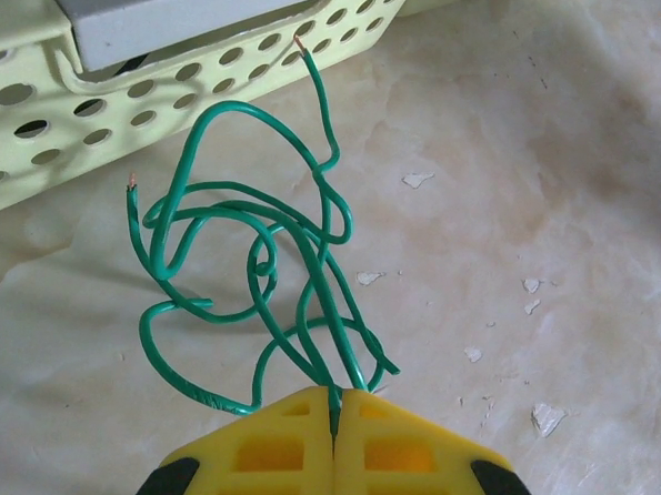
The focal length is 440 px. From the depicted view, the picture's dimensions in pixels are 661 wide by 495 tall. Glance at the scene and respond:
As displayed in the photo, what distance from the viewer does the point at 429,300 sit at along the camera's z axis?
178 mm

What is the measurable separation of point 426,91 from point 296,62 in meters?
0.075

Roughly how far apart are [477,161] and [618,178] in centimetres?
9.5

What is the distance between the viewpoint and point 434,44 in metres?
0.223

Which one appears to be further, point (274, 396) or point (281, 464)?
point (274, 396)

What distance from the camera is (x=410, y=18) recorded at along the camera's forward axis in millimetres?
222

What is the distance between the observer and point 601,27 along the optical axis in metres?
0.279

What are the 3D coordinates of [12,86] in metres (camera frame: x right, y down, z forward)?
(-0.066, -0.034, 0.091)

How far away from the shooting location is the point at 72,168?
13.6 cm

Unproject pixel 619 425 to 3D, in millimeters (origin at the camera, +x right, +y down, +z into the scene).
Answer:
(129, 80, 191)

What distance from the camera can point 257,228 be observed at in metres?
0.143

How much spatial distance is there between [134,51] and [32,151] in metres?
0.051

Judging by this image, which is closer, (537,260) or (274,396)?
(274,396)

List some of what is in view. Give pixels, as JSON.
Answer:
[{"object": "green cable", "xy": [314, 268]}]

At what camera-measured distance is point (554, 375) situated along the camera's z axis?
0.188 meters

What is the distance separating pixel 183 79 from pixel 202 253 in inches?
2.24

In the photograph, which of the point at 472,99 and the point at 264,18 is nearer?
the point at 264,18

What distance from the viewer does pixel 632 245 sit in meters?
0.229
